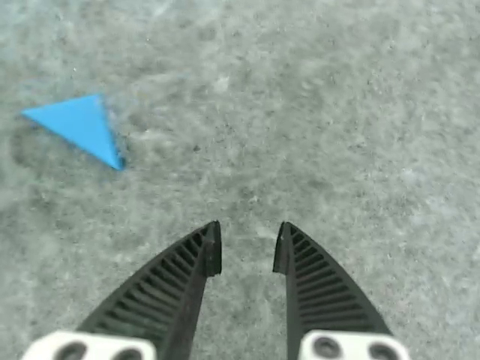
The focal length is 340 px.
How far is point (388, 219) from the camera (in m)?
0.18
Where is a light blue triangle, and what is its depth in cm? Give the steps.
Pixel: (79, 127)
Opposite edges: (71, 141), (98, 95)
Span in the image = √((98 - 71)² + (141 - 95)²) = 53 px
Physical span ≈ 2.3 cm
Distance from the camera = focal length · physical span / span in the image = 340 · 2.3 / 53 = 14.8 cm
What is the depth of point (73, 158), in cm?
15.2
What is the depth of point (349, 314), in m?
0.09
